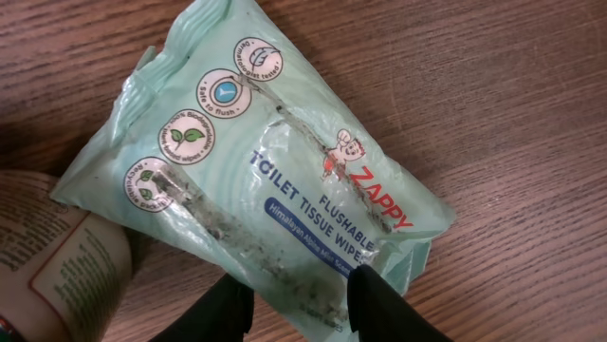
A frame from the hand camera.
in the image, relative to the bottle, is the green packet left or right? Right.
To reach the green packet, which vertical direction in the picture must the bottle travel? Up.
